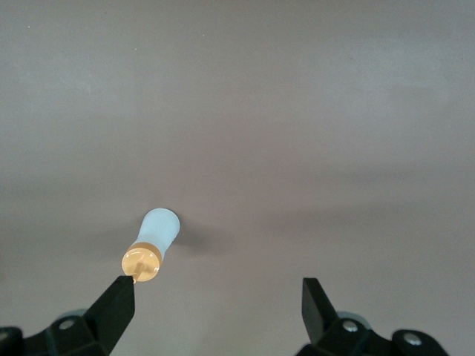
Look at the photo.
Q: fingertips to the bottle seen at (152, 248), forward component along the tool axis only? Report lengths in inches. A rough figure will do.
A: 10 in
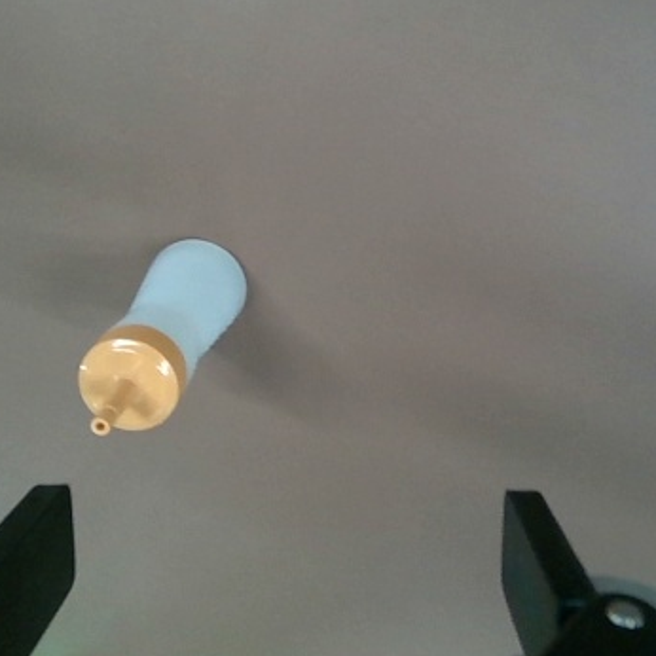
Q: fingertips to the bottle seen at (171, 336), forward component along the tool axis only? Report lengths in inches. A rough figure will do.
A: 9 in
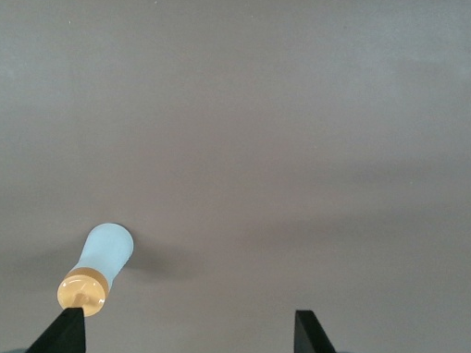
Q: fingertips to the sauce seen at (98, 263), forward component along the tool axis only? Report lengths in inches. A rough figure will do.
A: 10 in
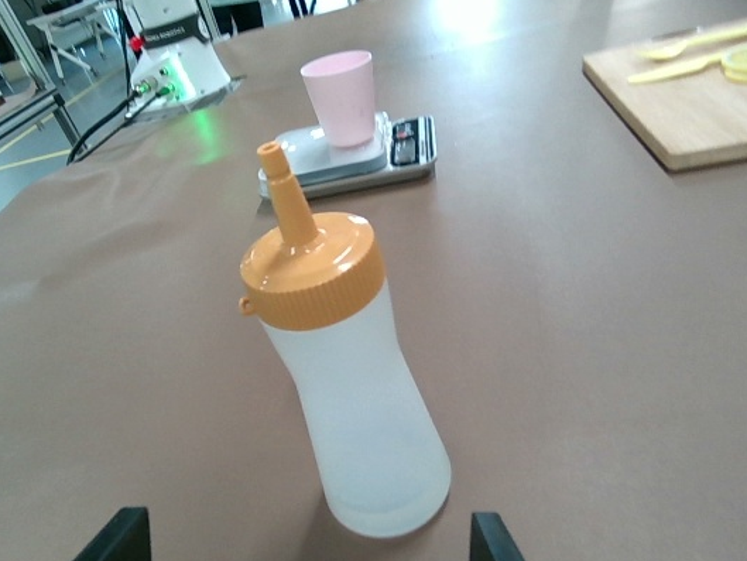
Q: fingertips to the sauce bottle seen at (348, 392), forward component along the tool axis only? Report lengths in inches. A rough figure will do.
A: 2 in
